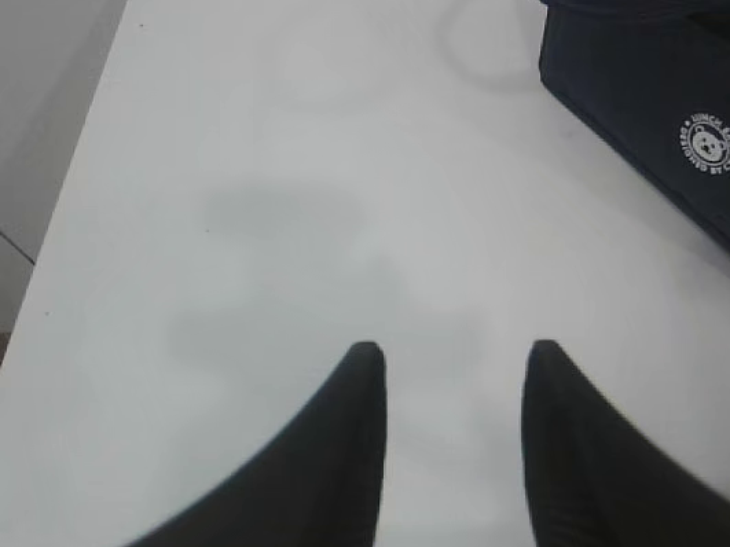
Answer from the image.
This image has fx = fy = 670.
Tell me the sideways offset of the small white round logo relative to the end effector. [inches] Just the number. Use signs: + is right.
+5.3
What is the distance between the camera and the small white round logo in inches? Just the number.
13.9
